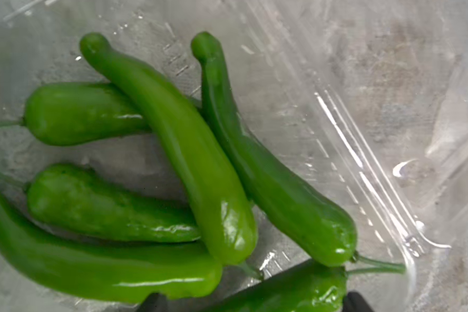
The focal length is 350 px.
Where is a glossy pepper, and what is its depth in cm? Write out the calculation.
Pixel: (216, 194)
Edges: (121, 53), (250, 253)
Span in the image = √((250 − 121)² + (253 − 53)²) = 238 px
Actual span ≈ 8.6 cm
Depth = focal length × actual span ÷ span in the image = 350 × 8.6 ÷ 238 = 12.6 cm
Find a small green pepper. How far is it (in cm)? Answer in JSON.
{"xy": [79, 203], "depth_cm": 12.7}
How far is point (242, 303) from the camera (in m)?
0.151
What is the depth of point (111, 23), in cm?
15.2
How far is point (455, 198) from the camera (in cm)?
23.4
